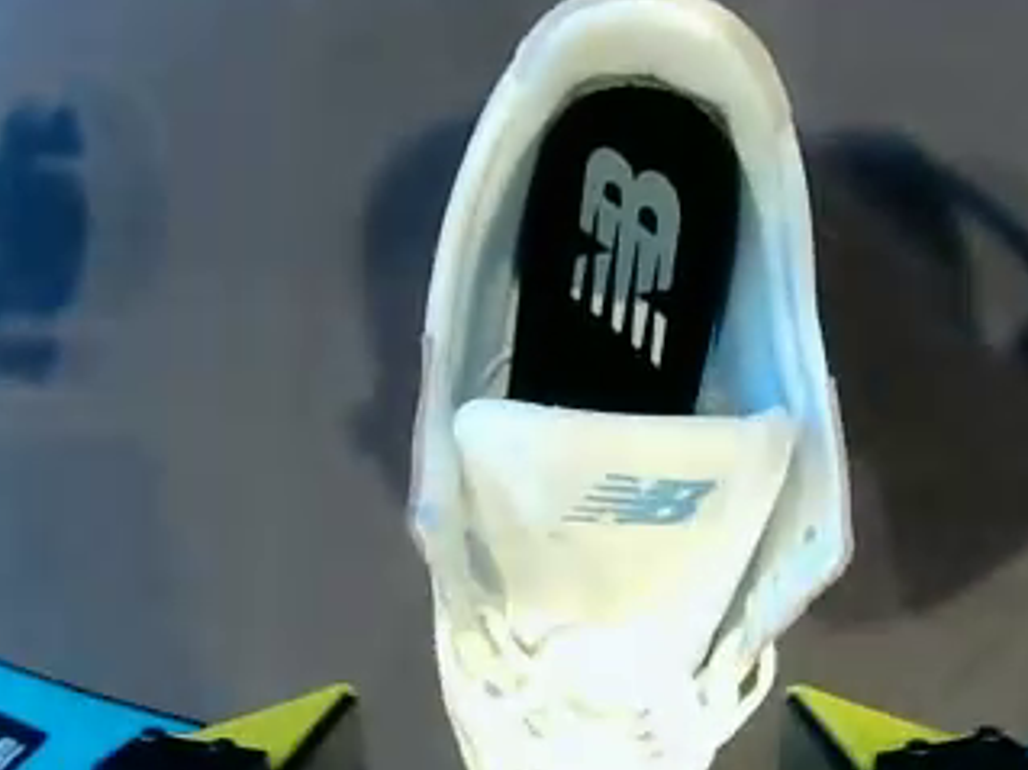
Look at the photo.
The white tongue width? roughly 6.0 cm
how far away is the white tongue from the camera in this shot roughly 14.1 cm
